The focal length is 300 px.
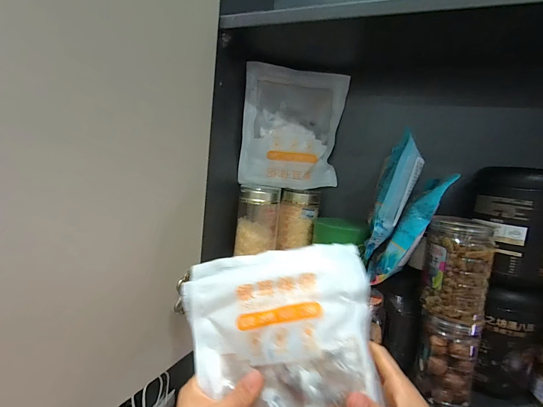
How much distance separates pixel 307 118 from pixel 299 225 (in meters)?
0.194

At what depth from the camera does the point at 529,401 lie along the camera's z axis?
0.412 meters

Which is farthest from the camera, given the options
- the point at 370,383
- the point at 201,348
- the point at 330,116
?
the point at 330,116

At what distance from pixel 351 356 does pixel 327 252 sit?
0.100m

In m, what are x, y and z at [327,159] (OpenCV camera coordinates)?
(0.102, -0.080, 0.548)

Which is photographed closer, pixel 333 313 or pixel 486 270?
pixel 333 313

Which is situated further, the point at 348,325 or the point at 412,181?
the point at 412,181

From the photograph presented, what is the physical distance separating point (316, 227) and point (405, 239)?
15.1 cm

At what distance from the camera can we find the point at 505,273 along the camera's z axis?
38.8cm

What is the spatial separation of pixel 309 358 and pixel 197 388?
0.374ft

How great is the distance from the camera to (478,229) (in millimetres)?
370

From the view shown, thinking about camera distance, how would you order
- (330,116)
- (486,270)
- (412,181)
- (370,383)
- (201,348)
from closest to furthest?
(370,383) → (201,348) → (486,270) → (412,181) → (330,116)

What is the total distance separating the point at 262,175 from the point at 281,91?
0.154m

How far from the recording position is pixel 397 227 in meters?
0.431

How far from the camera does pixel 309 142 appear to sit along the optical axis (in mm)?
521

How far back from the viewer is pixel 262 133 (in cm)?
52.2

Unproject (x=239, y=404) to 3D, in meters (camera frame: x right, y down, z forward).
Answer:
(-0.029, 0.180, 0.270)

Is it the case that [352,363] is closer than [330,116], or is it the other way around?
[352,363]

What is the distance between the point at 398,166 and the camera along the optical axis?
15.70 inches

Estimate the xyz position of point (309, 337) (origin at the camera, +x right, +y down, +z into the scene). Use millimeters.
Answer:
(34, 121, 271)

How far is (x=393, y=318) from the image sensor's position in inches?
16.91

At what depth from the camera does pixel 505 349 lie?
1.299ft

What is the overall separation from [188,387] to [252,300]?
0.332 ft
